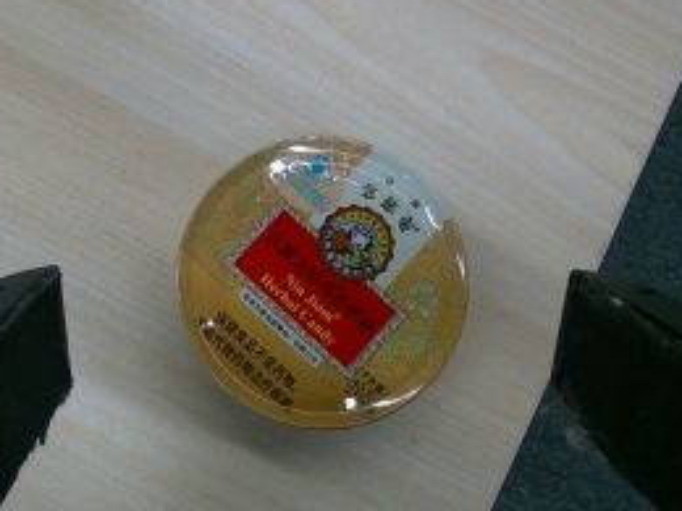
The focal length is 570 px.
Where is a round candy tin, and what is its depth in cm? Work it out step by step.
Pixel: (321, 279)
Edges: (220, 180), (425, 383)
Apparent span = √((425 − 220)² + (383 − 180)²) = 289 px
Real span ≈ 6.8 cm
Distance = focal length × real span ÷ apparent span = 570 × 6.8 ÷ 289 = 13.4 cm
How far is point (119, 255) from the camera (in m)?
0.15
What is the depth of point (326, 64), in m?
0.17
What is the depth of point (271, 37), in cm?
16.5
